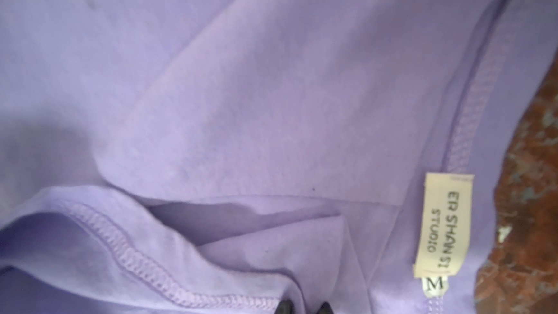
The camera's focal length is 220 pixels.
What is the true length of the cream neck label, not its size in pixels?
Answer:
0.050 metres
What's the minimum gripper opening that fits around the cream neck label?
Answer:
0.018 metres
depth of the cream neck label
Answer:
0.081 metres
